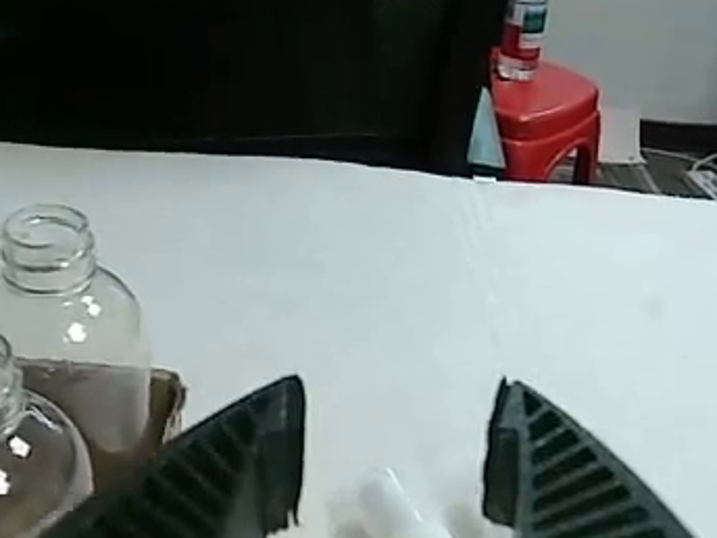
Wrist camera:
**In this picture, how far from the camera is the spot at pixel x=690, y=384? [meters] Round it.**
0.35

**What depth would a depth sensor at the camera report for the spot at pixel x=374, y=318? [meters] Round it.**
0.37

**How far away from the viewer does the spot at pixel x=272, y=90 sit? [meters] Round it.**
0.59

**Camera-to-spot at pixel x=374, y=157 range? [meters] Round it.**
0.61

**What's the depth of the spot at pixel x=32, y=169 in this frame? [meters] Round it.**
0.45

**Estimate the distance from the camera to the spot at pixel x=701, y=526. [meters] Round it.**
0.29

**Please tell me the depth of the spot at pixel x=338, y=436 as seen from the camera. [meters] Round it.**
0.31

